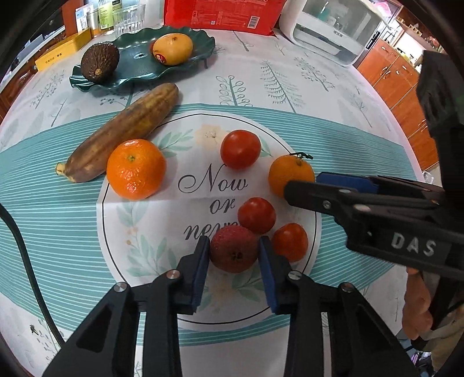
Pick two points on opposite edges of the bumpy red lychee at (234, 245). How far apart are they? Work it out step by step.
Real size ~ 3.3 cm
Edges: (233, 273), (235, 224)
Size in pixels = sqrt((235 - 233)**2 + (273 - 224)**2) = 49 px
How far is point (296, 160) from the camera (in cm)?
13.3
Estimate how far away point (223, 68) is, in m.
0.22
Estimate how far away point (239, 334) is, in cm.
10.9
